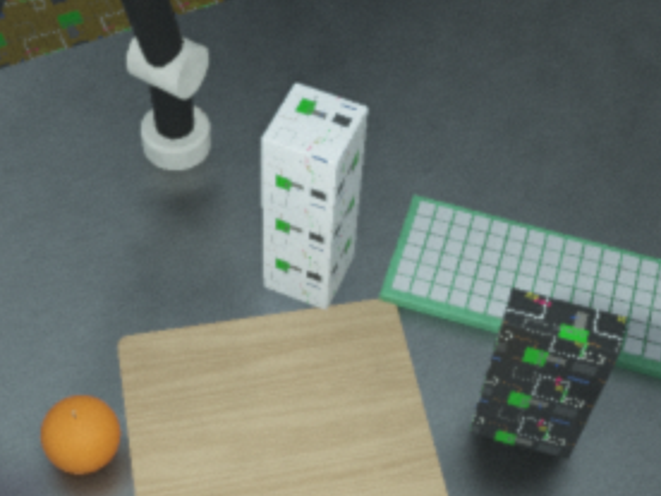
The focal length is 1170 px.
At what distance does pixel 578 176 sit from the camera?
1255 millimetres

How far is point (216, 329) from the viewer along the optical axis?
1.13m

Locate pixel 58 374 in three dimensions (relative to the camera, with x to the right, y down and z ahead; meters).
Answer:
(-0.256, 0.119, 1.091)

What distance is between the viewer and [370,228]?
1.20m

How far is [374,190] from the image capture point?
123.4 centimetres

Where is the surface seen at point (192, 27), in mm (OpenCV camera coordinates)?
(-159, -253, 1363)

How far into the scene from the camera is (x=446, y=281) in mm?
1148

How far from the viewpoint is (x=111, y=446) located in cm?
100.6

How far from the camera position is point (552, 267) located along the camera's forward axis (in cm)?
116.3

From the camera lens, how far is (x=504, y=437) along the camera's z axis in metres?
1.06

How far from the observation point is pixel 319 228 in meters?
1.04

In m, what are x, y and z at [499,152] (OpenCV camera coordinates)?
(0.181, -0.102, 1.271)
